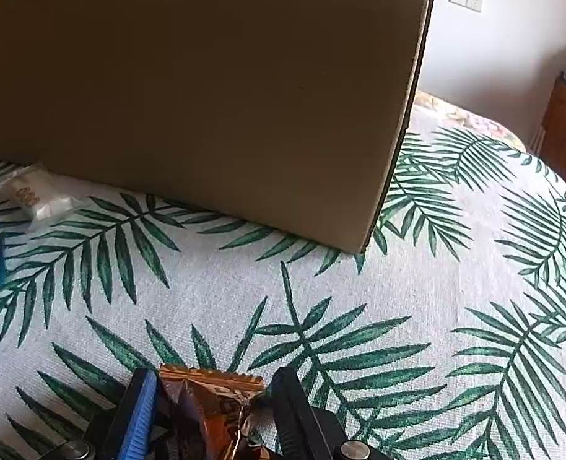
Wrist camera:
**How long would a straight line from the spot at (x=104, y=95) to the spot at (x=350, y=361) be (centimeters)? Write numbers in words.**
sixteen centimetres

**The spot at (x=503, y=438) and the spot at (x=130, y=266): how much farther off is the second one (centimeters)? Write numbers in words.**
four centimetres

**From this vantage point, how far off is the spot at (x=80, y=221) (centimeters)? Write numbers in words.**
seventeen centimetres

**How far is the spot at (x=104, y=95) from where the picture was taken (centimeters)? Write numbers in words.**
sixteen centimetres

